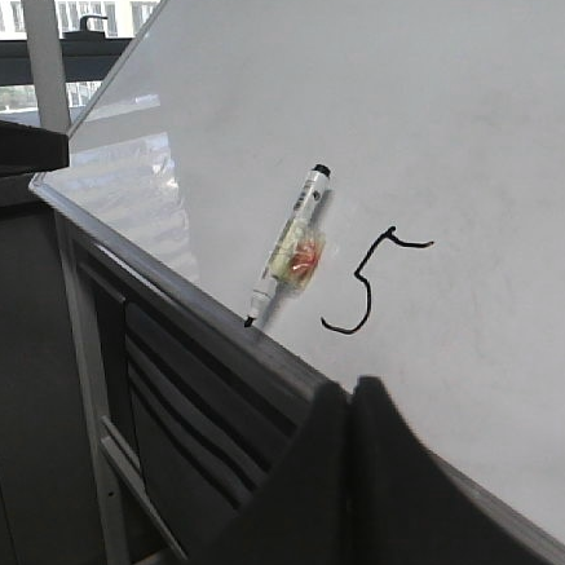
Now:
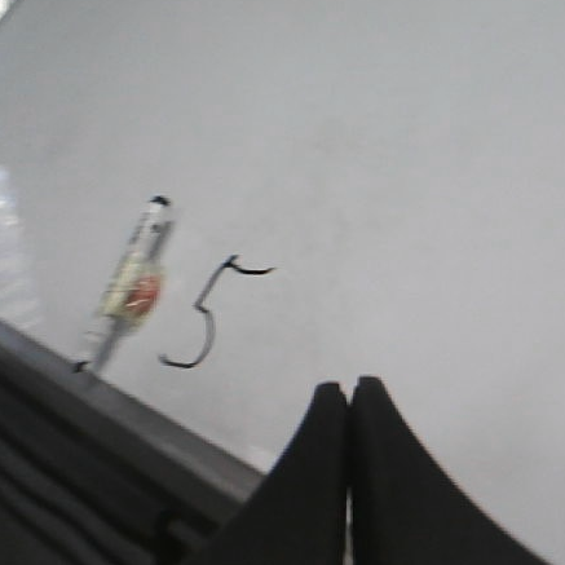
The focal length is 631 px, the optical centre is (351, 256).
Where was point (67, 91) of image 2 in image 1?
[233, 58]
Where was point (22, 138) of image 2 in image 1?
[192, 104]
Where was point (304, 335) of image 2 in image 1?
[465, 311]
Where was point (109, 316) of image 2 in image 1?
[274, 277]
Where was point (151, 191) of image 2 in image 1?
[314, 160]
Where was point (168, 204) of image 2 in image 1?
[328, 173]
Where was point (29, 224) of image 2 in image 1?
[199, 186]
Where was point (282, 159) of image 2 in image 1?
[444, 130]
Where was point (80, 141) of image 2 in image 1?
[245, 108]
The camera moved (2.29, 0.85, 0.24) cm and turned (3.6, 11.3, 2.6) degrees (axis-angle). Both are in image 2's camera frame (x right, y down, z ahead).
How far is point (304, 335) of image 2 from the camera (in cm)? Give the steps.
Same point in image 1: (465, 311)
Lens distortion: small
Without the rotation = (465, 311) rotated by (-3.6, -11.3, -2.6) degrees = (343, 348)
Disparity in x = 343 - 304 = 39 px
Pixels from centre = 343 - 351 = -8 px
Depth = (focal length * move right - pixels from centre * move ahead) / disparity = (631 * 2.29 - (-8) * 0.24) / 39 = (1444.99 - (-1.92)) / 39 = 1446.91 / 39 = 37.1 cm
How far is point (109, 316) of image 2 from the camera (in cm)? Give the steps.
Same point in image 1: (274, 277)
Lens distortion: small
Without the rotation = (274, 277) rotated by (-3.6, -11.3, -2.6) degrees = (144, 325)
Disparity in x = 144 - 109 = 35 px
Pixels from centre = 144 - 351 = -207 px
Depth = (focal length * move right - pixels from centre * move ahead) / disparity = (631 * 2.29 - (-207) * 0.24) / 35 = (1444.99 - (-49.68)) / 35 = 1494.67 / 35 = 42.7 cm
